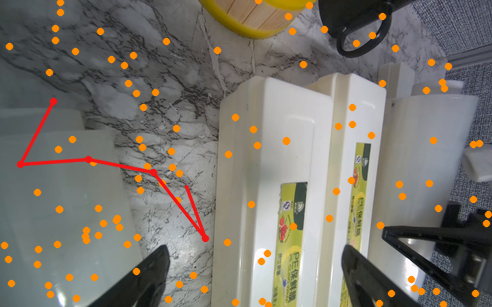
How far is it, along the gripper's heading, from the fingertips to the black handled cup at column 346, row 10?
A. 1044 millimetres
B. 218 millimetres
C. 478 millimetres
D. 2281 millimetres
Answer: B
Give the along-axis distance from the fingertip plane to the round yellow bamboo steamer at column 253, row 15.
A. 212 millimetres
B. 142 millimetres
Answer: B
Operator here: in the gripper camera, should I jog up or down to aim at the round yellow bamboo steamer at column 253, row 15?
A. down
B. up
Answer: B
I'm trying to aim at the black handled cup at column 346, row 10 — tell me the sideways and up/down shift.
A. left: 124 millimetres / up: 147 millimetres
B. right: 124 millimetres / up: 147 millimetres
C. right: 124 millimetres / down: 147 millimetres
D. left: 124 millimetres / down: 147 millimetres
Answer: B
